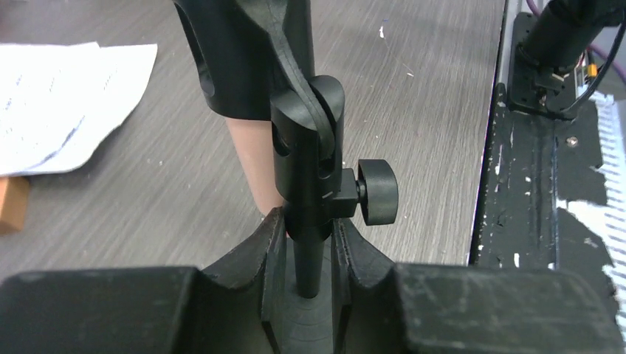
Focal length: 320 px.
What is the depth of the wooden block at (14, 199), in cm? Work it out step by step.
Real size ≈ 4.7 cm
Edges: (14, 177), (14, 231)
Apparent size = 231 - 177 = 54 px
Distance = focal length · real size / apparent size = 320 · 4.7 / 54 = 27.9 cm
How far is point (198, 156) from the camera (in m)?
0.311
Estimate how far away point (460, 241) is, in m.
0.270
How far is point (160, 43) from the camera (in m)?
0.407
